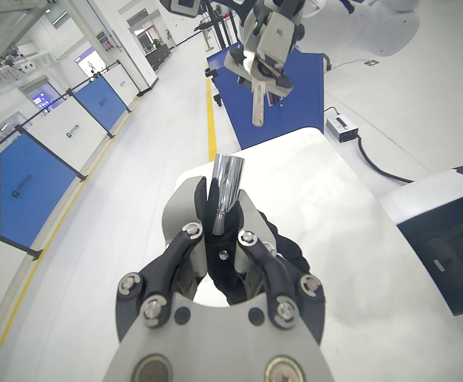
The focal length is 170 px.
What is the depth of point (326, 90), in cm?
185.4
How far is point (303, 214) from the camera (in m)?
0.447
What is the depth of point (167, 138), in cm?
263.8
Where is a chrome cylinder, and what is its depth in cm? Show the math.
Position in the image: (228, 182)
Edge pixels: (216, 233), (230, 154)
Span in pixels = √((230 − 216)² + (233 − 154)²) = 80 px
True span ≈ 5.0 cm
Distance = focal length × true span ÷ span in pixels = 170 × 5.0 ÷ 80 = 10.6 cm
